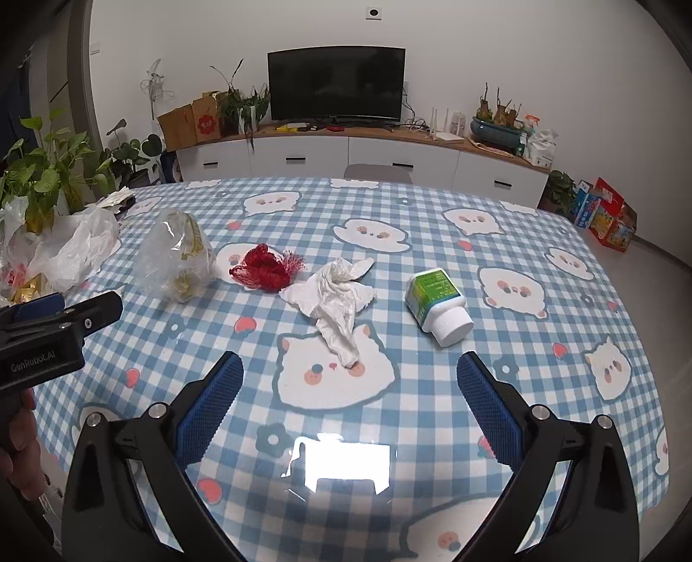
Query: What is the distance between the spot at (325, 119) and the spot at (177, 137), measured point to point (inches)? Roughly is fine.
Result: 36
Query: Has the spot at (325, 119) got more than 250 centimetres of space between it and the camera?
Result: no
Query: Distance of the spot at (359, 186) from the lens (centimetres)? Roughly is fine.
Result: 47
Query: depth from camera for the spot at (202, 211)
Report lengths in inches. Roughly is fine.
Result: 16
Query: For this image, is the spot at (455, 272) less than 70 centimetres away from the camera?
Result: yes
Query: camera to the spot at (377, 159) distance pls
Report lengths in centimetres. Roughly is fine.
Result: 127
